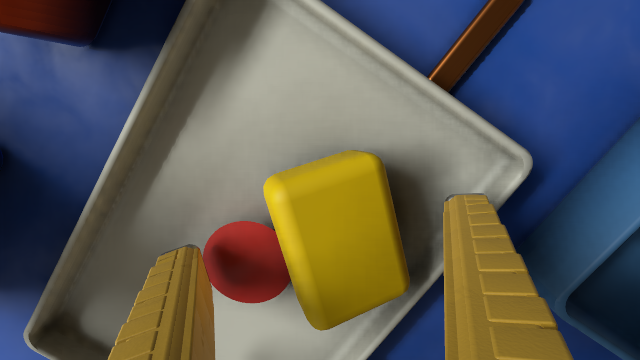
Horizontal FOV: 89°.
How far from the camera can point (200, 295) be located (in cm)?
12.5

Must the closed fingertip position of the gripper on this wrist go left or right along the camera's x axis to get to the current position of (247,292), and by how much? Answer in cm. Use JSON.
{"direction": "left", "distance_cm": 4.3}

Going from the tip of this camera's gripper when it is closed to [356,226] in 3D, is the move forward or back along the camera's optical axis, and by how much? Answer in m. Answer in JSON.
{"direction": "back", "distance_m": 0.022}

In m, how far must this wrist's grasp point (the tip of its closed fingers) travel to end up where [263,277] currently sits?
0.041

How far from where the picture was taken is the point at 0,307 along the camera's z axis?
0.719 ft

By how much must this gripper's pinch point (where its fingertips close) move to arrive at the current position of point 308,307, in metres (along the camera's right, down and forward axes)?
(-0.007, 0.024, -0.020)

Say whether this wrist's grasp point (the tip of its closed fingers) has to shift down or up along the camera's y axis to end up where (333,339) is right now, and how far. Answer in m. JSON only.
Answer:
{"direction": "down", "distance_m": 0.069}

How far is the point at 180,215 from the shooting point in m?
0.190

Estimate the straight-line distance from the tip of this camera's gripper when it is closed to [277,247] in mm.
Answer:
26

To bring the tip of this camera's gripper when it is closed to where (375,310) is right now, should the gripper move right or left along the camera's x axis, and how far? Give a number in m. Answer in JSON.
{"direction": "right", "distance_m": 0.032}

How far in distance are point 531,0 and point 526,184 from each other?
94 millimetres

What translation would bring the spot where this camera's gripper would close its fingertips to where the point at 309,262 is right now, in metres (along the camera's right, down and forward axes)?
(-0.006, 0.002, -0.026)

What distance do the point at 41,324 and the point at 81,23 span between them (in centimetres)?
18.2

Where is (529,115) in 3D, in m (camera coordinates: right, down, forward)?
(0.111, -0.034, 0.171)

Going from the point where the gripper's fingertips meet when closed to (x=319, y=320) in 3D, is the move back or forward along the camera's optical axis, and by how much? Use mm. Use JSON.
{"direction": "back", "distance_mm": 20}

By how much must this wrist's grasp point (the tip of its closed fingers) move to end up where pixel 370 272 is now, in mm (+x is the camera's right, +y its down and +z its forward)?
(21, 10, -16)

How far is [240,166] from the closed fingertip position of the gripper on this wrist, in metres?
0.063

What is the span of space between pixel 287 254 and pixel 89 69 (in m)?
0.149

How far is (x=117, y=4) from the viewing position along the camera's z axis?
0.167 meters

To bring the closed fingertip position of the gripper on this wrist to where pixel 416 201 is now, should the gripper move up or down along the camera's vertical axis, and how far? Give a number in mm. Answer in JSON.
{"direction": "up", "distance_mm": 21}
